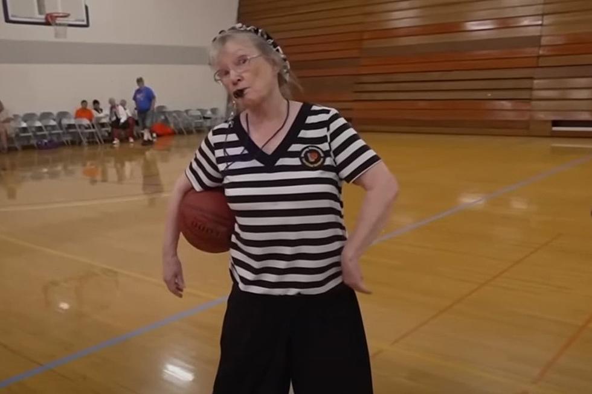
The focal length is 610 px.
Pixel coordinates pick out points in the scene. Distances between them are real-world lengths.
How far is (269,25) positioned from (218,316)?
16.1m

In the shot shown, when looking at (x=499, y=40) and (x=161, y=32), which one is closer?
(x=499, y=40)

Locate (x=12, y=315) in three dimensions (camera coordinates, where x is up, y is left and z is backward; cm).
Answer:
(-77, 184, -399)

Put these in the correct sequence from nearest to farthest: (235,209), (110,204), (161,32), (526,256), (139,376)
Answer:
(235,209)
(139,376)
(526,256)
(110,204)
(161,32)

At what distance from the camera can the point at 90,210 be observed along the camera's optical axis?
7250 mm

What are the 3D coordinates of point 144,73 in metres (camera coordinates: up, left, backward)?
(3.52, 4.30, -17.42)

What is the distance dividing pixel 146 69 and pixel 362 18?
6.25 m

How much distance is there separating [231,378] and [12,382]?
1621 millimetres

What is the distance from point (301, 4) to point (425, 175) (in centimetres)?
1071

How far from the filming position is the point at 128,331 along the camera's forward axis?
368cm

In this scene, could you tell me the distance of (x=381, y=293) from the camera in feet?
13.6

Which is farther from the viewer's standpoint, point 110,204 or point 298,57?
point 298,57

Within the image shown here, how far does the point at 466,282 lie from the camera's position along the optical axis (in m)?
4.27

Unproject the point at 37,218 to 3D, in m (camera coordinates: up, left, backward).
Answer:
(-0.24, 2.90, -6.88)

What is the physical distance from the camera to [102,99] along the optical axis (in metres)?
16.6

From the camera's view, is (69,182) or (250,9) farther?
(250,9)

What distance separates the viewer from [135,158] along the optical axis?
12547 mm

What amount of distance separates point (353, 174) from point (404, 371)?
63.0 inches

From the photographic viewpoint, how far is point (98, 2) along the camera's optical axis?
16.3 meters

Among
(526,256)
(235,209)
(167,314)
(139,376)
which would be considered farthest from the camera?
(526,256)

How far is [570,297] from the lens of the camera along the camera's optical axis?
12.9 ft

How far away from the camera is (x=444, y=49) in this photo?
15.3 metres

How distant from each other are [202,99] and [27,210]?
1208 centimetres
